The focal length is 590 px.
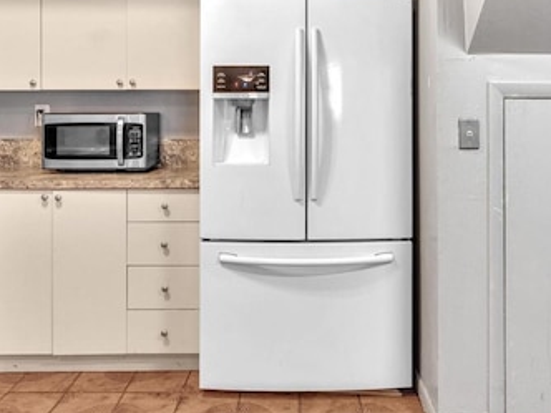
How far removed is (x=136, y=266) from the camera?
110 inches

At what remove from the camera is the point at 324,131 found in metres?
2.36

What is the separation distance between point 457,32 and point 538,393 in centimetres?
137

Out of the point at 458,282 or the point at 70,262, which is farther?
the point at 70,262

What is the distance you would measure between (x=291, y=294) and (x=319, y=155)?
1.94 ft

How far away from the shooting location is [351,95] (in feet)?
7.70

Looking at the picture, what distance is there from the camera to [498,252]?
2169 millimetres

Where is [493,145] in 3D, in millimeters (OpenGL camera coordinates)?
(802, 227, -2123)

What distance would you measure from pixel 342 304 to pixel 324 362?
251 millimetres

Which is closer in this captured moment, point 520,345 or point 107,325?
point 520,345

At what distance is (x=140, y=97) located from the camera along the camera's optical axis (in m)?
3.23

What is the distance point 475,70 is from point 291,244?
39.2 inches

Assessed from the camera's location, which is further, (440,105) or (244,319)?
(244,319)

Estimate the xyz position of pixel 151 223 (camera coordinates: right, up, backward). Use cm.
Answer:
(-56, -7, -276)

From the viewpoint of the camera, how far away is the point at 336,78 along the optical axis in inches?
92.3

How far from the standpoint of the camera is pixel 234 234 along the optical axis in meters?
2.46

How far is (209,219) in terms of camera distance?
247cm

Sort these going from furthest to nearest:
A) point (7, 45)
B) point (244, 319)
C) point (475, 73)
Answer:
1. point (7, 45)
2. point (244, 319)
3. point (475, 73)

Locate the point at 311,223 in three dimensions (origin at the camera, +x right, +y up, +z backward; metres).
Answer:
(0.15, -0.06, -2.42)

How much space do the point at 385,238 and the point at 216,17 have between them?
1.14 m

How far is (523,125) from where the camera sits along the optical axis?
2.11 meters

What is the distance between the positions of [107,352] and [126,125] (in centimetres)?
105

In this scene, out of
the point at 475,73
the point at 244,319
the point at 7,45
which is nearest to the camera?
the point at 475,73
